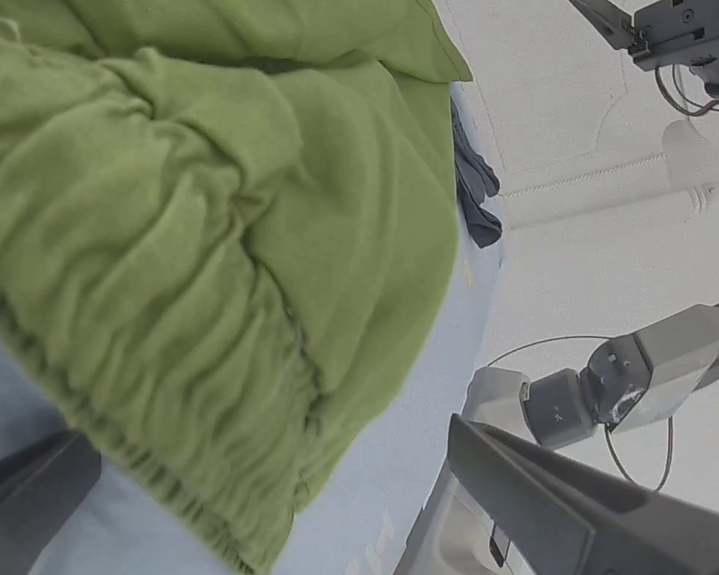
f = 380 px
Report the depth value at the point at (428, 448).
A: 5.3 in
B: 41.4 in
C: 10.5 in
D: 20.9 in
Answer: C
Tell me the distance from the viewpoint to the point at (332, 564).
A: 5.9 in
B: 3.0 in
C: 11.8 in
Answer: A
How far is the point at (548, 48) from where the picture was taken?
A: 16.2 in
B: 10.0 in
C: 26.3 in
D: 6.2 in
Answer: C
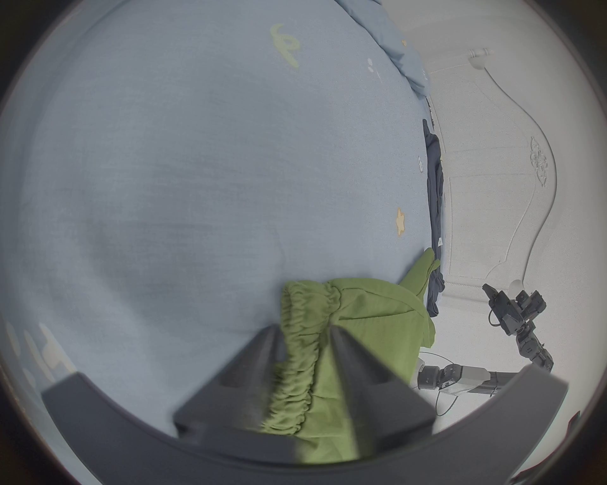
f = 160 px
Report the depth value at the point at (445, 239).
A: 47.2 in
B: 26.3 in
Answer: B
Tell me the distance from the viewpoint to the point at (359, 291).
A: 0.5 in
B: 4.8 in
C: 2.3 in
D: 1.1 in
Answer: B
How far is the point at (373, 107) from where the picture was taken?
A: 3.2 in
B: 6.0 in
Answer: B
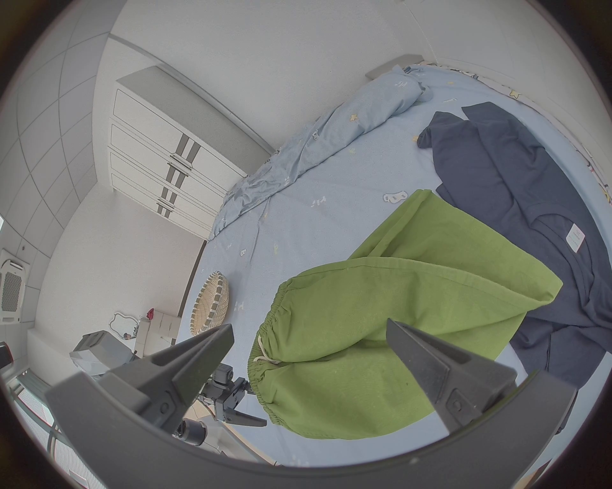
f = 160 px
Report the depth value at the point at (303, 360).
A: 9.6 in
B: 19.6 in
Answer: A
Tell me the distance from the viewpoint to the point at (358, 99).
A: 19.7 in
B: 33.4 in
C: 56.7 in
D: 11.6 in
Answer: A
How far is the point at (375, 125) from where the picture was taken?
A: 29.3 in
B: 18.4 in
Answer: B
